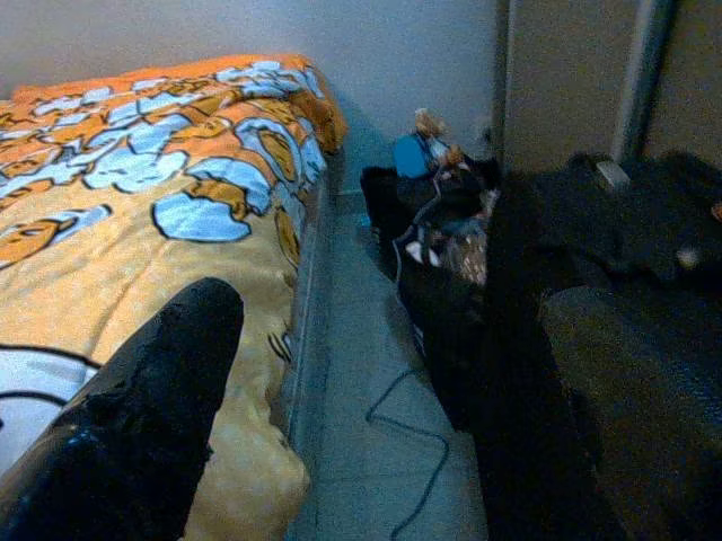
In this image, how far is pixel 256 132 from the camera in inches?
31.57

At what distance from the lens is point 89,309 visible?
40.7 cm

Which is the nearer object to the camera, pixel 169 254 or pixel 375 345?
pixel 169 254

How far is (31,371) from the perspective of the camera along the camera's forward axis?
1.167 feet

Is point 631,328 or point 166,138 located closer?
point 631,328

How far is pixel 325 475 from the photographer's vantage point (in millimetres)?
881

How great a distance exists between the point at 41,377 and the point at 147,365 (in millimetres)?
362

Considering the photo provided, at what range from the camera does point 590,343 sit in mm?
83

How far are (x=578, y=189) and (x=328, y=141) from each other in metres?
0.813

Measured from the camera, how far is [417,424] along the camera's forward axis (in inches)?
36.40

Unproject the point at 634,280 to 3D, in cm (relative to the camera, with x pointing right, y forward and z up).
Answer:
(21.4, 35.6, -1.2)

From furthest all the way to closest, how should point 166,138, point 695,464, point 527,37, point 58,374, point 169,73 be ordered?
point 169,73 > point 527,37 > point 166,138 > point 58,374 > point 695,464

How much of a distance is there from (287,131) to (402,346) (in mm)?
556

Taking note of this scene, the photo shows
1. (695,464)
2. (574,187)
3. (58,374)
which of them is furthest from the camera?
(574,187)

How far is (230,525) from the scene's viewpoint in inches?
14.78

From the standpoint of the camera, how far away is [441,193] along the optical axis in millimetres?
1131

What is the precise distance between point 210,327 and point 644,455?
0.256 ft

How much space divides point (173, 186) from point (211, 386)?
1.884 feet

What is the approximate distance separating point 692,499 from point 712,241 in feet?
1.292

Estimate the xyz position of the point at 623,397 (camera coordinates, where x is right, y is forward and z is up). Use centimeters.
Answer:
(4.3, 7.4, -2.1)

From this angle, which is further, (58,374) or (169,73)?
(169,73)

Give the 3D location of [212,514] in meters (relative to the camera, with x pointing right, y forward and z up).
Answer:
(-0.120, 0.368, -0.201)

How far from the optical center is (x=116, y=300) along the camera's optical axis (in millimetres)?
415
